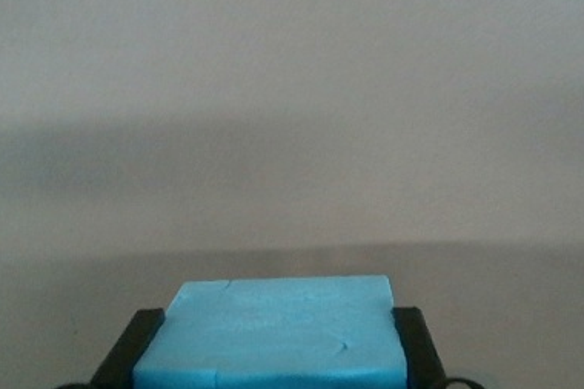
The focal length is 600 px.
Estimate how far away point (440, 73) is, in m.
0.22
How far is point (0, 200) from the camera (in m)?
0.24
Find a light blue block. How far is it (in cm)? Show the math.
Location: (269, 380)
Endpoints: (134, 379), (404, 379)
Span in the image = 404 − 134 = 270 px
True span ≈ 5.8 cm
Depth = focal length × true span / span in the image = 600 × 5.8 / 270 = 12.9 cm
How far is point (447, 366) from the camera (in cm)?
22.7
